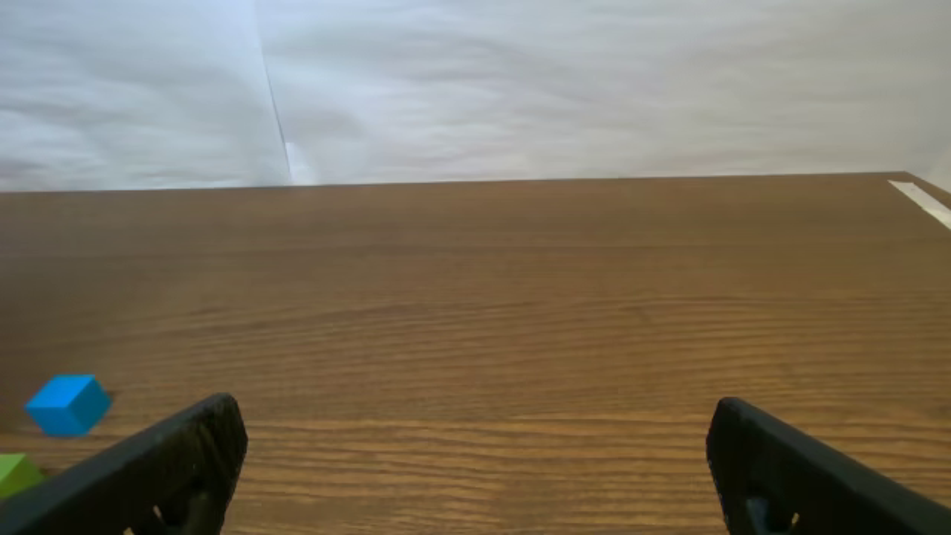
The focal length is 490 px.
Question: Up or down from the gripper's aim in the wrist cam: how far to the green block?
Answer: In tool coordinates, the vertical delta from the gripper's pointing axis to the green block is 5.7 inches down.

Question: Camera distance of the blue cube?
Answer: As far as I can tell, the blue cube is 11.6 inches from the camera.

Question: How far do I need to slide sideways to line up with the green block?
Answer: Laterally, the green block lies away from the gripper tips by 9.7 inches to the left.

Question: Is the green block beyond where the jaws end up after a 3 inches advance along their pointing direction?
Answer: Yes.

